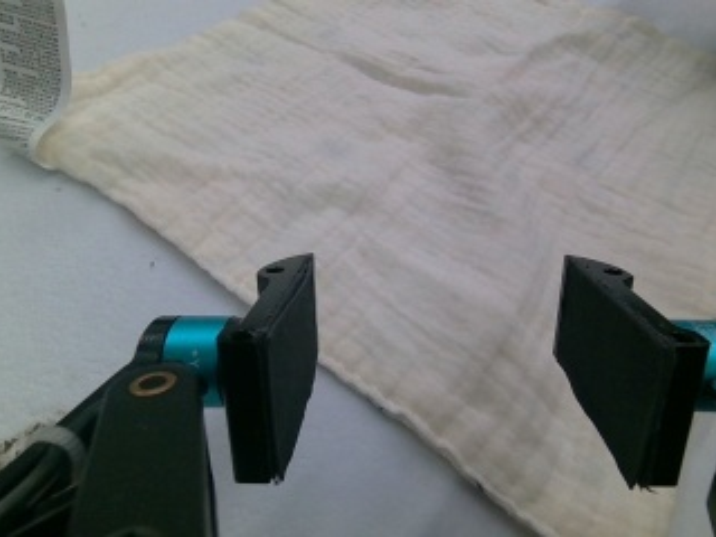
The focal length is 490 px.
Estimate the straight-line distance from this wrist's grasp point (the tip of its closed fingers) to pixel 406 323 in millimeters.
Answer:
52

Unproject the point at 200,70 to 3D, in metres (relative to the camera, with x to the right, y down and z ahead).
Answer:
(-0.081, -0.102, 0.256)

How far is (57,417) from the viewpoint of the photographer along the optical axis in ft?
0.471

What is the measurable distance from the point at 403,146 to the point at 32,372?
16.2cm

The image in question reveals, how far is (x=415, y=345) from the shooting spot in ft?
0.520

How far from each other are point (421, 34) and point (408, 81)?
0.052 meters

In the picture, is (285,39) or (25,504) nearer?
(25,504)

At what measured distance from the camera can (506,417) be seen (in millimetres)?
144

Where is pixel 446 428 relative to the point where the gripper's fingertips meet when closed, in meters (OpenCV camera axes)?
(0.009, 0.040, 0.029)

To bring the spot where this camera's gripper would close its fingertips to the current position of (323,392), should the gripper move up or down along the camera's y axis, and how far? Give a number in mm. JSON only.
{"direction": "down", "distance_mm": 30}

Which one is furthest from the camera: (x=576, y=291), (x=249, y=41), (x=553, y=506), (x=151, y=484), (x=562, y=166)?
(x=249, y=41)

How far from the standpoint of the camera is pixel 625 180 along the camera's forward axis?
0.688ft

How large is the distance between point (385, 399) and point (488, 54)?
0.711ft

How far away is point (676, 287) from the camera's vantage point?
0.570 ft

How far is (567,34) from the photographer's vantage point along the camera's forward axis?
291 mm

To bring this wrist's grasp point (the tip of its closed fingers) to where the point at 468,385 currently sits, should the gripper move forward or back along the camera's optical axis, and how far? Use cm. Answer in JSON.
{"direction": "forward", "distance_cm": 3.7}

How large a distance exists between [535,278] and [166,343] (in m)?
0.136

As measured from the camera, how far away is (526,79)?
258 mm

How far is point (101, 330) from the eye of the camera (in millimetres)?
161

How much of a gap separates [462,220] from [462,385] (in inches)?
2.81

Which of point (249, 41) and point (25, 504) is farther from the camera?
point (249, 41)

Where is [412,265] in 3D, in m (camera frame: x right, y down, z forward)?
(0.021, -0.001, 0.179)

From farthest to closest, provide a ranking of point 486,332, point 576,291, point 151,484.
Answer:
point 486,332 → point 576,291 → point 151,484

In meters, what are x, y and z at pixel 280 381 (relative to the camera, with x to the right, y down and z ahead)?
(-0.012, 0.018, 0.078)

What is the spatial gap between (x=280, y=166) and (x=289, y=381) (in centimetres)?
14.5

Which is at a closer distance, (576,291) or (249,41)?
(576,291)

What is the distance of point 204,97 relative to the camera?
0.242 meters
